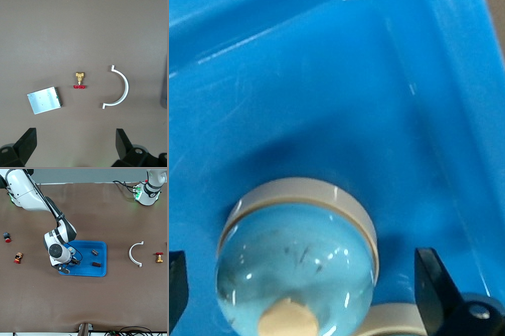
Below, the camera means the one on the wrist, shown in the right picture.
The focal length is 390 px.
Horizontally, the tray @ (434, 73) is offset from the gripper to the right.
